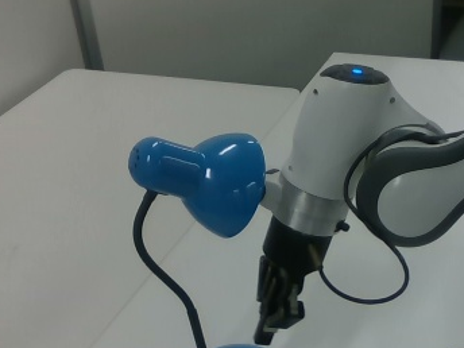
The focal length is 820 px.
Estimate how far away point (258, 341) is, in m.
1.021
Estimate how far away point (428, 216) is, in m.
0.782
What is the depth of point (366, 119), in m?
0.841
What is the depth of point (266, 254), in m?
0.944
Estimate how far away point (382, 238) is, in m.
0.822
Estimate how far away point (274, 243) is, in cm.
93.0
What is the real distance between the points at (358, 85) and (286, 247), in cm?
19.9
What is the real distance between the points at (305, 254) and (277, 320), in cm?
8.8
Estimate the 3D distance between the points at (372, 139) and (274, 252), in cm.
17.1
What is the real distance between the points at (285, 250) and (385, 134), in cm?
17.0
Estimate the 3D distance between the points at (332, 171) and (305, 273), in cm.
13.1
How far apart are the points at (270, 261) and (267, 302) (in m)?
0.062
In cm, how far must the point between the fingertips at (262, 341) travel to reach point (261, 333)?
2.0
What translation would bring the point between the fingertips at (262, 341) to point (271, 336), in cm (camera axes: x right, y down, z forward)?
1.2, -0.8, -1.9
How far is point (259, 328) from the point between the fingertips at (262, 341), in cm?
2.7
